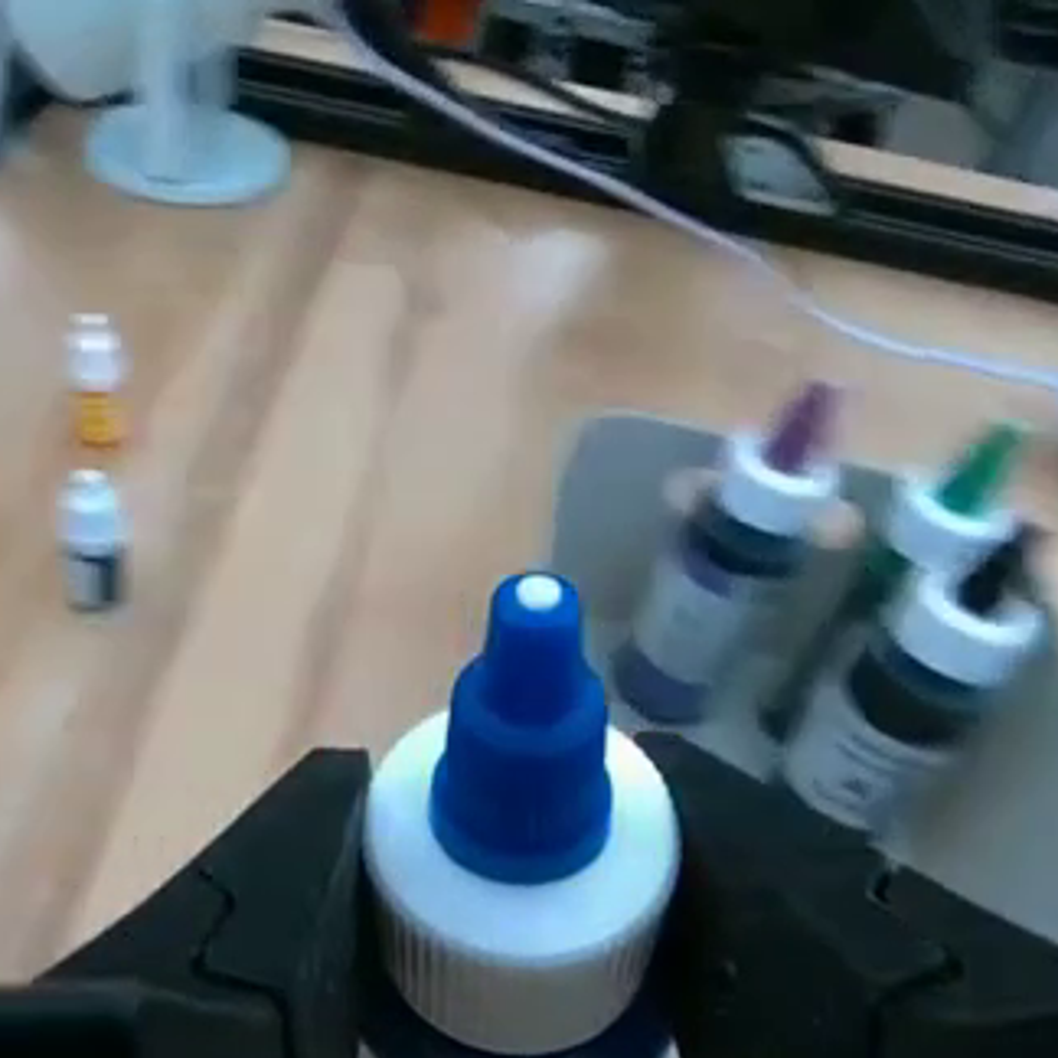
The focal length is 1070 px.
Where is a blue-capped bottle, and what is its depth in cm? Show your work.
Location: (520, 821)
Opposite edges: (369, 871), (673, 879)
Apparent size = √((673 - 369)² + (879 - 871)²) = 304 px
Actual size ≈ 2.4 cm
Distance = focal length × actual size / apparent size = 1070 × 2.4 / 304 = 8.4 cm
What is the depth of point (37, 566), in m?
0.346
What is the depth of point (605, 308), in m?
0.520
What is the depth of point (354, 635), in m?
0.346
